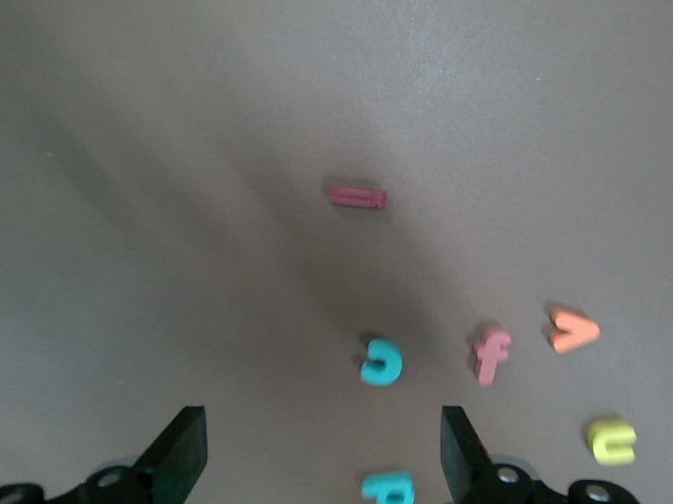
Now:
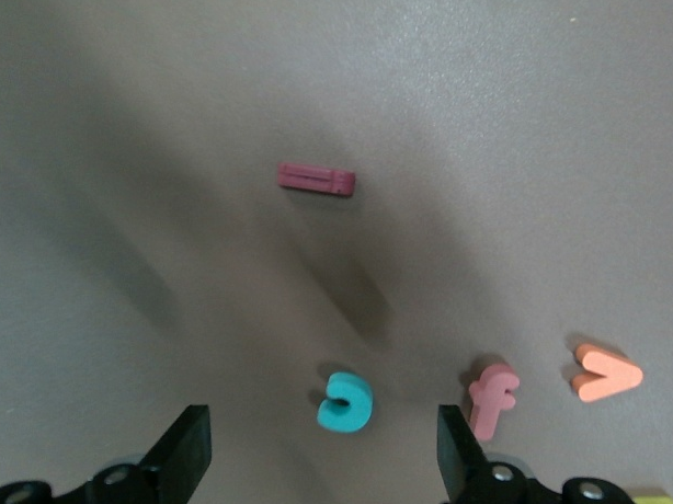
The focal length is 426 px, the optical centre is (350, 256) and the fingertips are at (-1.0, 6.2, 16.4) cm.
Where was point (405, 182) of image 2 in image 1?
[422, 197]
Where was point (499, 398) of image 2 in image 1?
[496, 352]
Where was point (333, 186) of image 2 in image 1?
[371, 202]
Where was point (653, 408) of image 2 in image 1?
[609, 354]
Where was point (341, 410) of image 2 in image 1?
[378, 368]
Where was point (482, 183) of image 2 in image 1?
[479, 195]
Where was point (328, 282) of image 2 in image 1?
[366, 273]
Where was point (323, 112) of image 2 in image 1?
[363, 148]
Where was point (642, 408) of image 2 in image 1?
[601, 354]
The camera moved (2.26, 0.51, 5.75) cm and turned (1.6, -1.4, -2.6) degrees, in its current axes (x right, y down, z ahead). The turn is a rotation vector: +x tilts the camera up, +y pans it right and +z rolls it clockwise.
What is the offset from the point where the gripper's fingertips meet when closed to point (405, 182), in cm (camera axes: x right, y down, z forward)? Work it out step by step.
Same point in image 1: (422, 197)
Lens distortion: small
Without the rotation = (422, 197) rotated by (-1.6, 1.4, 2.6) degrees = (435, 212)
Parallax in x = 435 - 405 = 30 px
Pixels from centre = 435 - 350 = 85 px
Depth = (focal length * move right - pixels from centre * move ahead) / parallax = (426 * 2.26 - 85 * 5.75) / 30 = (962.76 - 488.75) / 30 = 474.01 / 30 = 15.8 cm
Right of the camera = (x - centre x) * depth / focal length = (405 - 350) * 15.8 / 426 = 2.0 cm
Down from the camera = (y - centre y) * depth / focal length = (182 - 256) * 15.8 / 426 = -2.7 cm
Offset = (right, down, depth) - fingertips = (2.0, -2.7, 15.8) - (-1.0, 6.2, 16.4) = (3.0, -8.9, -0.6) cm
Between the fingers? no
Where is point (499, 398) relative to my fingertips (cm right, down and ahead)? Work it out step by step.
Same point in image 1: (496, 352)
Lens distortion: small
Without the rotation = (496, 352) rotated by (-1.6, 1.4, 2.6) degrees = (504, 372)
Parallax in y = 372 - 398 = -26 px
Pixels from centre = 372 - 256 = 116 px
Depth = (focal length * move down - pixels from centre * move ahead) / parallax = (426 * 0.51 - 116 * 5.75) / (-26) = (217.26 - 667) / (-26) = -449.74 / (-26) = 17.3 cm
Right of the camera = (x - centre x) * depth / focal length = (499 - 350) * 17.3 / 426 = 6.1 cm
Down from the camera = (y - centre y) * depth / focal length = (398 - 256) * 17.3 / 426 = 5.8 cm
Offset = (right, down, depth) - fingertips = (6.1, 5.8, 17.3) - (-1.0, 6.2, 16.4) = (7.1, -0.4, 0.9) cm
Between the fingers? no
